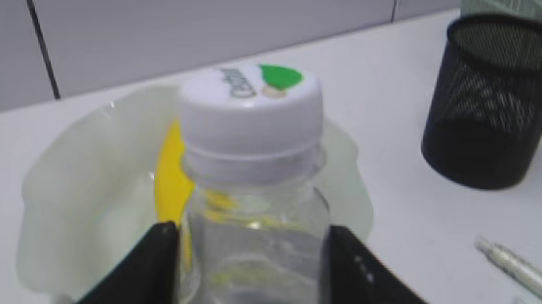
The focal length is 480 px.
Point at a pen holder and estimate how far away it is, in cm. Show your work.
Location: (490, 101)
Endpoints: (472, 186), (511, 16)
Size in pixels = √((511 - 472)² + (186 - 16)²) = 174 px
True size ≈ 12.7 cm
Distance = focal length × true size / size in pixels = 480 × 12.7 / 174 = 35.0 cm
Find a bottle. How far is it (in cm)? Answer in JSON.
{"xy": [256, 216], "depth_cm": 10.2}
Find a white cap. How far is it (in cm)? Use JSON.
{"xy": [251, 118], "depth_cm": 9.6}
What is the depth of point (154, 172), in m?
0.353
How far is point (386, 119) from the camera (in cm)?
42.4
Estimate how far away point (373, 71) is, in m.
0.490
